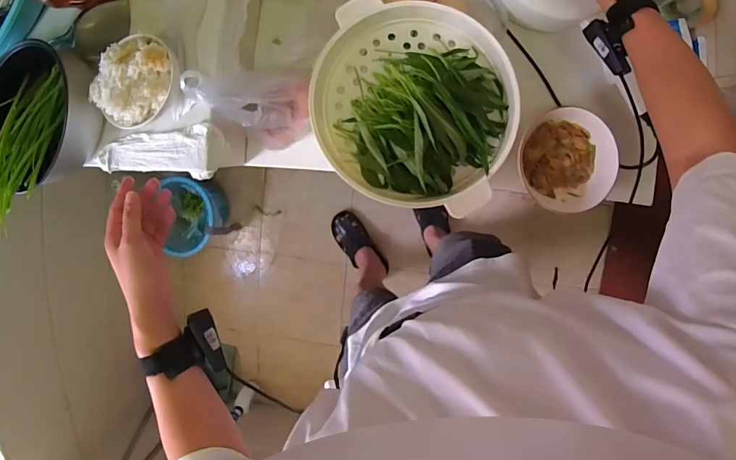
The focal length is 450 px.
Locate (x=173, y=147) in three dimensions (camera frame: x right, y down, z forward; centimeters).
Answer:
(-24.9, -10.6, 52.5)

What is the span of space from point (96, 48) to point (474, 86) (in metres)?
0.542

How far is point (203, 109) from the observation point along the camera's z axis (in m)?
0.512

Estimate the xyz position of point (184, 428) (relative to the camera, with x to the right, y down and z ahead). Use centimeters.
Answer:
(-19.1, 20.5, 40.0)

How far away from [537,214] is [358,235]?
1.813 feet

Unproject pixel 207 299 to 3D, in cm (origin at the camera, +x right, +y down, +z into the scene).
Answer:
(-52.8, 22.8, 138.4)

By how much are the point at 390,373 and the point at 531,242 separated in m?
1.046

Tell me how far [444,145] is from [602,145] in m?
0.235

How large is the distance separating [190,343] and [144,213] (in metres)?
0.161

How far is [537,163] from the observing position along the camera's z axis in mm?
595

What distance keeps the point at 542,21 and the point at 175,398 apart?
653 millimetres

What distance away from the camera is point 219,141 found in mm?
538

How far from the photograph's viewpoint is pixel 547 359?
0.943 ft

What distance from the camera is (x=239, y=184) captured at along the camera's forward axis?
133.4cm

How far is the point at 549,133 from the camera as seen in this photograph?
58.6cm

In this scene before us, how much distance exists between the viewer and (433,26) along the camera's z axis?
0.599 m

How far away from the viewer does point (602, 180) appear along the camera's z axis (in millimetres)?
566

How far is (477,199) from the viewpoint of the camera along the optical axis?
57.8 centimetres
